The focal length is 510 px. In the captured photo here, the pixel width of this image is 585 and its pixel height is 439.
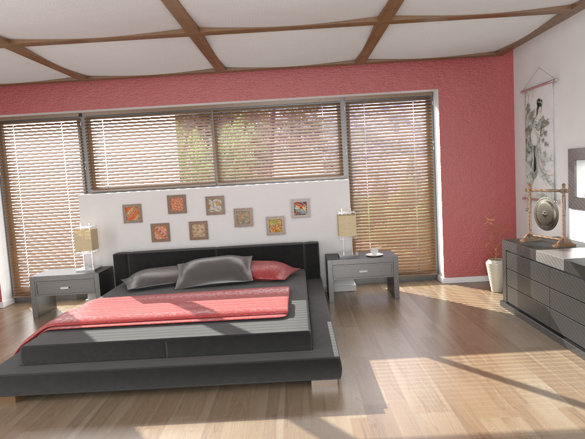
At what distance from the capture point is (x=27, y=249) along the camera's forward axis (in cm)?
582

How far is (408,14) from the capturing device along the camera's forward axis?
3.62 metres

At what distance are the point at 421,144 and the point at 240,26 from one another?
107 inches

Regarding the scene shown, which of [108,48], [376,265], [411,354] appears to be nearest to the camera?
[411,354]

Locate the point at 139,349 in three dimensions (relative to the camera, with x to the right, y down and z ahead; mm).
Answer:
(-964, 820, 3195)

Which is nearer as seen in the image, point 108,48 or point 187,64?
point 108,48

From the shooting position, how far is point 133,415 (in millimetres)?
2838

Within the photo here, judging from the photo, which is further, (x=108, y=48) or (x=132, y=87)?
(x=132, y=87)

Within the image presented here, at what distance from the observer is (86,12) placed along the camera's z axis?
119 inches

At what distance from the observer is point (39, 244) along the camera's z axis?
18.9ft

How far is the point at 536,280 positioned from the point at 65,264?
484 centimetres

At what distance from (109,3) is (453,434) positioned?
2976mm

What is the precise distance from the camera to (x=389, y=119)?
18.4ft

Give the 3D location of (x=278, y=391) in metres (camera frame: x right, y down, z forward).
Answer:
(-0.08, 1.03, 3.05)

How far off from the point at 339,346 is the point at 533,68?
10.9 feet

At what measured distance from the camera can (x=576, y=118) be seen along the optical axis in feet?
13.9

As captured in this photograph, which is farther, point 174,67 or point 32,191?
point 32,191

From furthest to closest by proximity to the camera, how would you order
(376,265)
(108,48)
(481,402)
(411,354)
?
(376,265)
(108,48)
(411,354)
(481,402)

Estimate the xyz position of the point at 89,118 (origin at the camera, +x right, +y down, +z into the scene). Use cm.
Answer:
(-225, -112, 562)

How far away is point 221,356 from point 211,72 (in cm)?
310

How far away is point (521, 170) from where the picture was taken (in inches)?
209

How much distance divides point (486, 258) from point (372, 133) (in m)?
1.86

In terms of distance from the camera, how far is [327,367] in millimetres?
3036
